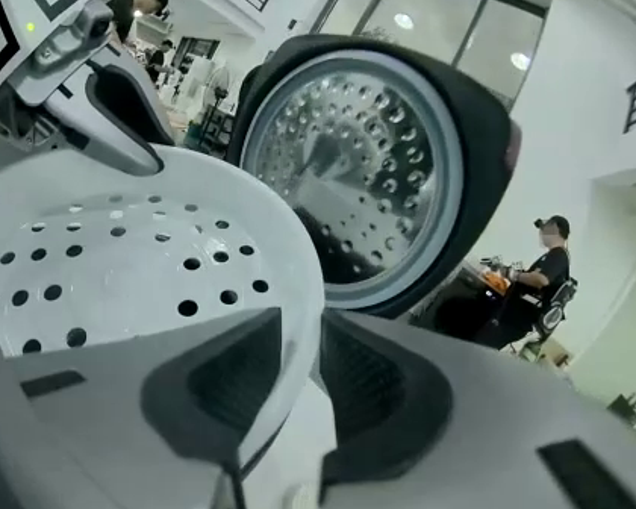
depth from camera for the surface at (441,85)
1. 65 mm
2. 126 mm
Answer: 2
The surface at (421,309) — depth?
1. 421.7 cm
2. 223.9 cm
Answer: 2
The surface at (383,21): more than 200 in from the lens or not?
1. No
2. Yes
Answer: 1
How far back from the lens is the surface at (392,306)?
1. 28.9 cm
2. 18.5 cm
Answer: 2
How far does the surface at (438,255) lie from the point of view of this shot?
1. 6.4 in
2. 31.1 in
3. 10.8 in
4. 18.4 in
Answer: 1
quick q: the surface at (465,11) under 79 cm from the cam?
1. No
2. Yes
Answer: 1
